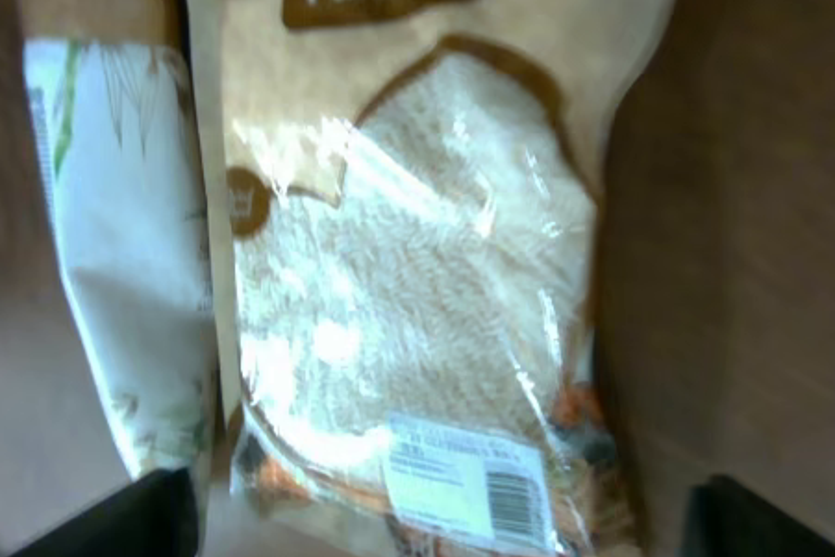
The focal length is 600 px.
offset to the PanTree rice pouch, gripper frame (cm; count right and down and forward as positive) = [-1, -6, 10]
